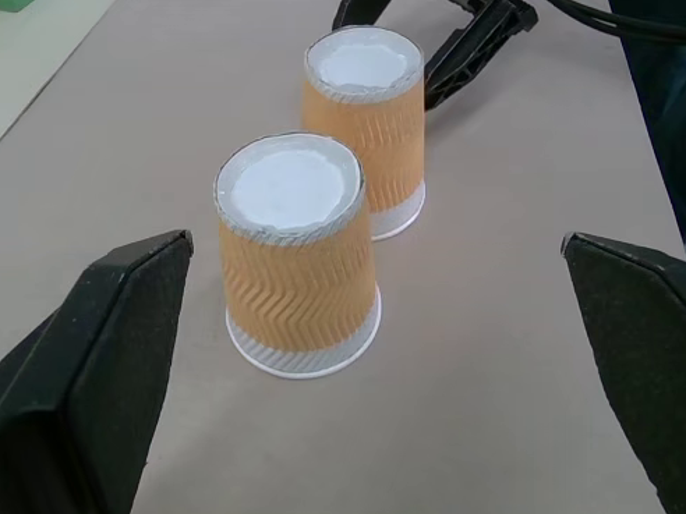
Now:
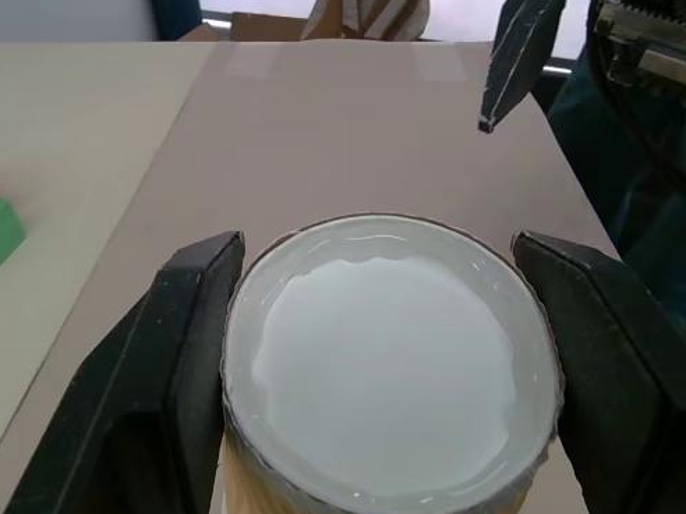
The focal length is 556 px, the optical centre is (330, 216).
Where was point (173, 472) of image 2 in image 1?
on the gripper
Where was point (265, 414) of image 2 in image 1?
moved
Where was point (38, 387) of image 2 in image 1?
[44, 99]
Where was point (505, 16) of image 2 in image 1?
moved
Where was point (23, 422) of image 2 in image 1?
[28, 122]
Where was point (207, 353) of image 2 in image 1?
on the gripper
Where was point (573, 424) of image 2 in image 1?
on the gripper
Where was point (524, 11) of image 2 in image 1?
moved
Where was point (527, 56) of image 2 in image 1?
moved
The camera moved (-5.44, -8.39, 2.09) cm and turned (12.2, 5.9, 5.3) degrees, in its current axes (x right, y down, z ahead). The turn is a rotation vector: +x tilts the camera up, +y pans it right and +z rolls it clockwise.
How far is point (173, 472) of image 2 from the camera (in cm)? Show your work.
Match in image 1: it moves with the camera, so can't triangulate
Depth by eye ≈ 6.8 cm
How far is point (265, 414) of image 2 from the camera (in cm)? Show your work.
Match in image 1: it moved, so can't triangulate
Depth by eye ≈ 7.3 cm
